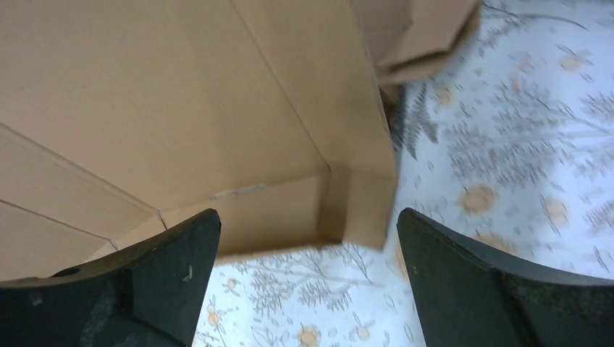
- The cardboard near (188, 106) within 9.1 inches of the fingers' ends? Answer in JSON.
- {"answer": true}
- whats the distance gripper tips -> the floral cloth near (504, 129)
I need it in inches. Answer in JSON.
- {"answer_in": 6.3}
